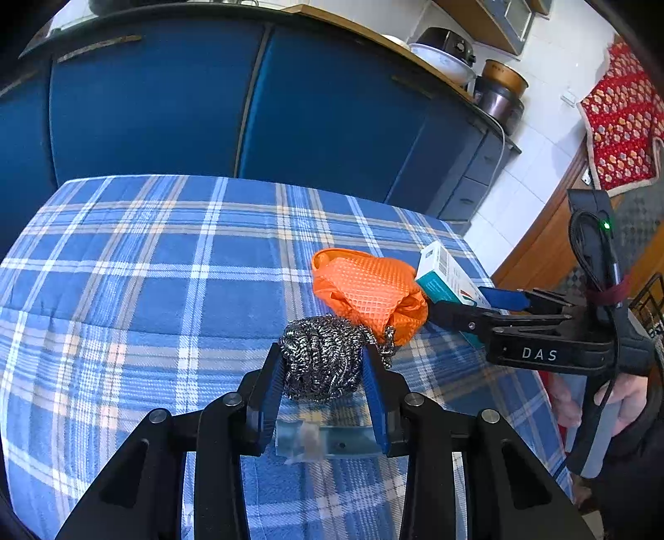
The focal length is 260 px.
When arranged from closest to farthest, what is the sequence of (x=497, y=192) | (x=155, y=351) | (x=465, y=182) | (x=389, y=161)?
1. (x=155, y=351)
2. (x=389, y=161)
3. (x=465, y=182)
4. (x=497, y=192)

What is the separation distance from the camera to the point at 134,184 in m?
0.209

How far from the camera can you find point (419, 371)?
0.529ft

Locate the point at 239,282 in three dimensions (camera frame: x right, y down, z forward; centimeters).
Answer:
(-5.9, -0.1, 16.9)

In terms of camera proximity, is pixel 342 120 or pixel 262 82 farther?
pixel 342 120

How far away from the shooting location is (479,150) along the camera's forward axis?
0.770 metres

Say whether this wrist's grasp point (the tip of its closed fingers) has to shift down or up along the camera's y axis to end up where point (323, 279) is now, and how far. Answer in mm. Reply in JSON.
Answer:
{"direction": "up", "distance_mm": 38}

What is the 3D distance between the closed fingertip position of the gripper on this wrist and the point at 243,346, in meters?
0.048

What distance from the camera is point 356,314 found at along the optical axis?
5.94 inches

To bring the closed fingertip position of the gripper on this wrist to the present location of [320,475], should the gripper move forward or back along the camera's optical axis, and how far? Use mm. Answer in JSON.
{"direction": "back", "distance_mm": 28}

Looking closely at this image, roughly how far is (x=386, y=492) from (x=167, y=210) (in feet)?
0.885

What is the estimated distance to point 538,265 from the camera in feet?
2.978

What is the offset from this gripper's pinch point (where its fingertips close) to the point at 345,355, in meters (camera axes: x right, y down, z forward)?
(0.009, -0.003, -0.019)

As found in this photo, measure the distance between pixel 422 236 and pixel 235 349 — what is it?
244mm

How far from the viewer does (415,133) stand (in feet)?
1.915

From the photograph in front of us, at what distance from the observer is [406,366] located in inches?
6.37

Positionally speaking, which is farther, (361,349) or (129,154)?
(129,154)

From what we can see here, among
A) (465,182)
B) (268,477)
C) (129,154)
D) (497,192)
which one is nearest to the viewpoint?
(268,477)

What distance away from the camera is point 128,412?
0.296 feet

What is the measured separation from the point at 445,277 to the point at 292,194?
18.0 centimetres

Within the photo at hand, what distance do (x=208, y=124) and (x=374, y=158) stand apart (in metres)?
0.416

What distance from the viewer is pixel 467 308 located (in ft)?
0.516

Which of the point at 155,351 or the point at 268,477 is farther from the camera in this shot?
the point at 155,351

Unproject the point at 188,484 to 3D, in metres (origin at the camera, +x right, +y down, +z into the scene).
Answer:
(-0.065, 0.094, 0.080)

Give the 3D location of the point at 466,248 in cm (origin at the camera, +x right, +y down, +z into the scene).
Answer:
(19.2, -4.9, 31.2)

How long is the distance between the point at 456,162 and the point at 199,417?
987 millimetres

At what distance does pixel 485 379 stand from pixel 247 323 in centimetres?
18.9
